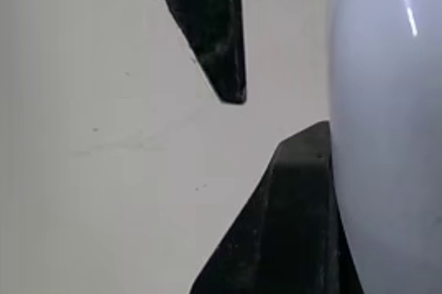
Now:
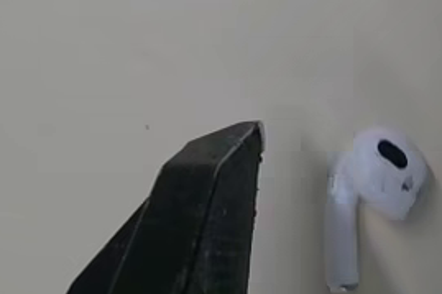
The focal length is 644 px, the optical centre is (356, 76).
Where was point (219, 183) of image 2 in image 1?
on the gripper
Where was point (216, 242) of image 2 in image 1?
on the gripper
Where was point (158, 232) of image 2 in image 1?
on the gripper
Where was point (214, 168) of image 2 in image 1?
on the gripper
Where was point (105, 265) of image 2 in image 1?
on the gripper
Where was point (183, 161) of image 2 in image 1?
on the gripper
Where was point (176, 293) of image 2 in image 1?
on the gripper
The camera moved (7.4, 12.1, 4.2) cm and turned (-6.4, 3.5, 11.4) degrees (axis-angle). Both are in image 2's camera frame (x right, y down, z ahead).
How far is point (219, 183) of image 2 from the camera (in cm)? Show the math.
Match in image 1: it moves with the camera, so can't triangulate
Depth ≈ 7.8 cm
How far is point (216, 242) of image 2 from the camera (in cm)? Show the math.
Match in image 1: it moves with the camera, so can't triangulate
Depth ≈ 7.3 cm
